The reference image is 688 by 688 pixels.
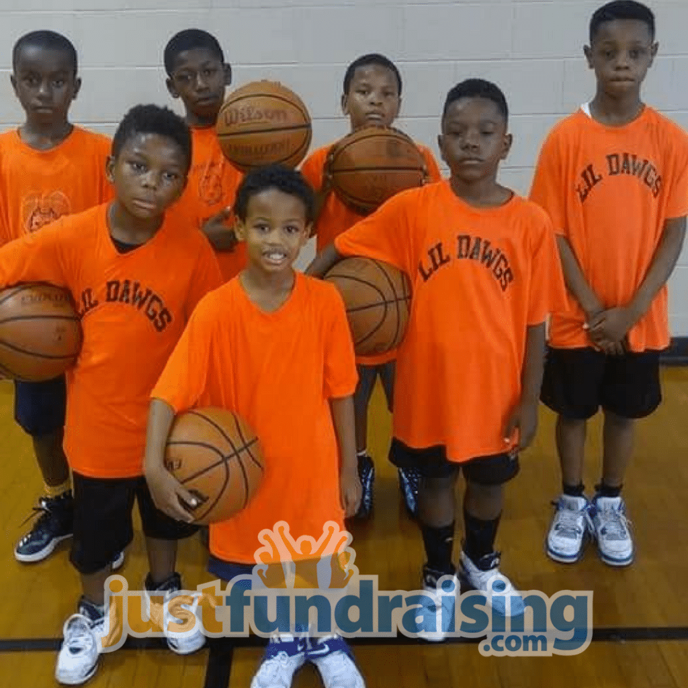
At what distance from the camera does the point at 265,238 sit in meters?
1.88

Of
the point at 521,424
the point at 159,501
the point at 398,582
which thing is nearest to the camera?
the point at 159,501

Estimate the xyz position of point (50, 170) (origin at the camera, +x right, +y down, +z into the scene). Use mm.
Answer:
(-823, -487, 2432)

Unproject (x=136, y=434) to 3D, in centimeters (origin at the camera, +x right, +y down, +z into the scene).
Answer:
(-50, 22, 210)

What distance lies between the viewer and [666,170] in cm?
246

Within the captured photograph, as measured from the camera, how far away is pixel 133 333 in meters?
2.04

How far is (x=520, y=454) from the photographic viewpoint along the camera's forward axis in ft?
11.3

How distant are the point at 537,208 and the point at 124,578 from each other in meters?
1.62

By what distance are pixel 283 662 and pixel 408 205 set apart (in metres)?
1.17

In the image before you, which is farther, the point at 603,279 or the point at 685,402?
the point at 685,402

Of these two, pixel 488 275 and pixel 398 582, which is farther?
pixel 398 582

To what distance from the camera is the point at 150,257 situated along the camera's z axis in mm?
2035

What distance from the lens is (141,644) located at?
92.4 inches

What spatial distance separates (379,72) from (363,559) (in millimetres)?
1498

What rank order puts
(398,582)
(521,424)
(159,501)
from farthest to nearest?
1. (398,582)
2. (521,424)
3. (159,501)

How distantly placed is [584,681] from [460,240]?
115 centimetres

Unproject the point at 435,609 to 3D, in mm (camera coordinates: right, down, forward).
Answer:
(249, 726, 2373)

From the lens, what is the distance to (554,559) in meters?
2.70

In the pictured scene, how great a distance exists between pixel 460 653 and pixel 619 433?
89 centimetres

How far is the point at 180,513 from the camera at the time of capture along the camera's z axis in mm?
1838

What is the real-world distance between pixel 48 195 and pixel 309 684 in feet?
4.91

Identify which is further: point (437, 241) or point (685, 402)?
point (685, 402)

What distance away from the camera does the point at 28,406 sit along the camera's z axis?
2.62m
